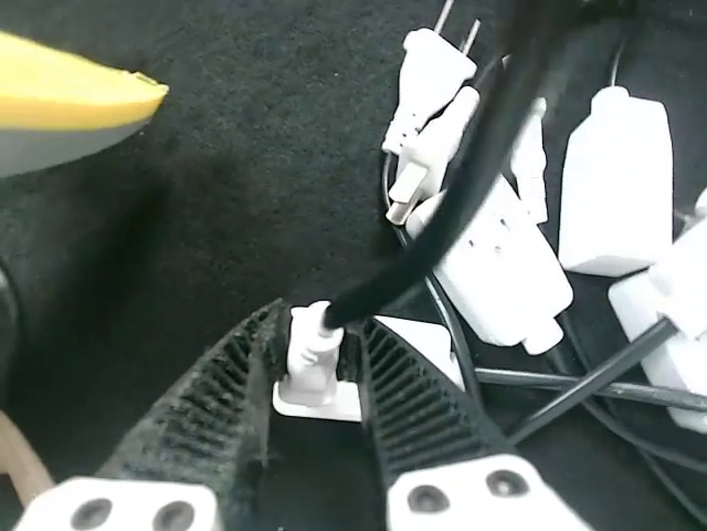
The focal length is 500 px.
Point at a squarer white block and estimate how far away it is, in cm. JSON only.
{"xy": [615, 183], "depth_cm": 13.9}
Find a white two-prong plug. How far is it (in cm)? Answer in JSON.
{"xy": [313, 366], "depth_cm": 12.2}
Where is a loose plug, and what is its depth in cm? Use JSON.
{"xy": [433, 64], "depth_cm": 15.9}
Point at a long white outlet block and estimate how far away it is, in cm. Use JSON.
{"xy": [502, 266], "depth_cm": 14.1}
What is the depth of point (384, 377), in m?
0.106
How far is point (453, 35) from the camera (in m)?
0.168
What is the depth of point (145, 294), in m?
0.153
